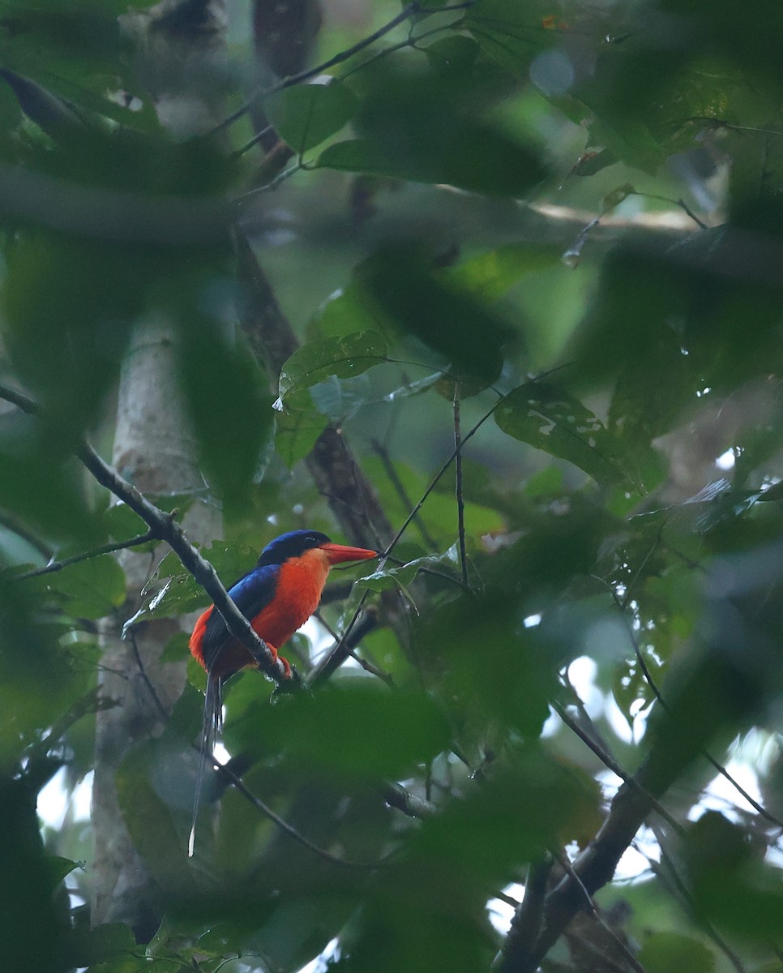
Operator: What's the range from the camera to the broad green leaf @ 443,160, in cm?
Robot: 71.2 cm
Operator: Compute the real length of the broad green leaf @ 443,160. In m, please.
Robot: 0.111 m
